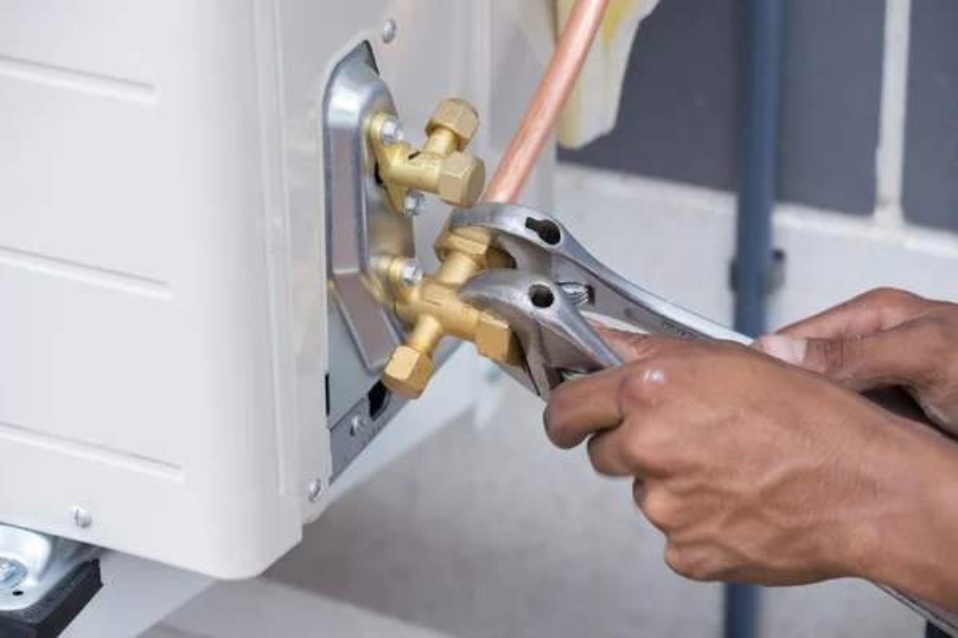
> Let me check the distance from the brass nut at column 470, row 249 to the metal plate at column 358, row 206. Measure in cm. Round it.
About 5 centimetres
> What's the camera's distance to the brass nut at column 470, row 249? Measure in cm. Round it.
About 96 centimetres
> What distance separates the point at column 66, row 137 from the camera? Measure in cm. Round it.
About 86 centimetres
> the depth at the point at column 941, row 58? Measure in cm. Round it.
About 116 centimetres
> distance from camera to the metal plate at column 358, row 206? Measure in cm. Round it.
About 94 centimetres
